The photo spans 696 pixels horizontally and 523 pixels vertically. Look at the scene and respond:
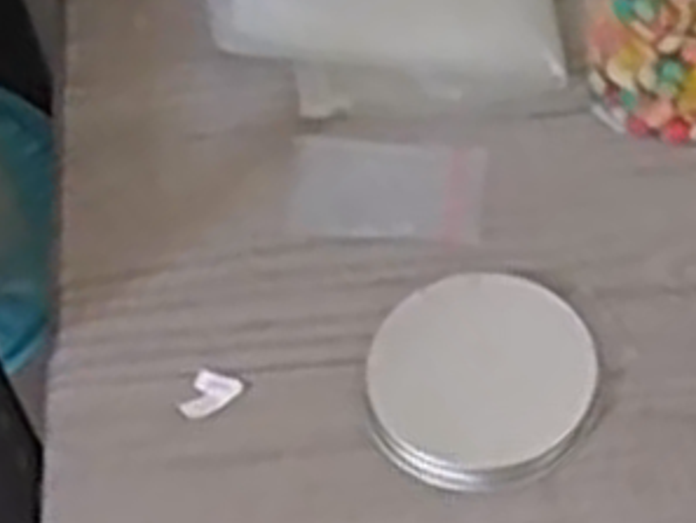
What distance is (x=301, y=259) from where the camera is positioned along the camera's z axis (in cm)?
66.9

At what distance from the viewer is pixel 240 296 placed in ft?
2.17

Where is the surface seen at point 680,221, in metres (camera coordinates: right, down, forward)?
(0.141, -0.017, 0.672)

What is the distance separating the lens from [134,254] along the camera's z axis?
0.69 meters

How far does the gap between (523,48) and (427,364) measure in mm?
179

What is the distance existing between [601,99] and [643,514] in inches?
8.01

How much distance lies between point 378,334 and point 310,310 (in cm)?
3.6

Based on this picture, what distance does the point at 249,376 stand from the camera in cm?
63.7

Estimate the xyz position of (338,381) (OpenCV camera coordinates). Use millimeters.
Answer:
(-3, 47, 632)

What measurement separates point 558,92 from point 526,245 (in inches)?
3.22

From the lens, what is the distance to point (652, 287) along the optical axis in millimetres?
650

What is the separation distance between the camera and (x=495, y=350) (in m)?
0.62

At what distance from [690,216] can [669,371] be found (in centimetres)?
8.5

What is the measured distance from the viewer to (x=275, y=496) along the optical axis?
1.987ft

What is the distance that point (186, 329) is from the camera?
0.65 meters

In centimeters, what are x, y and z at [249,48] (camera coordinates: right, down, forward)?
(-4.1, -9.1, 70.9)

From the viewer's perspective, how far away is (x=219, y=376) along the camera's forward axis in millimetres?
636
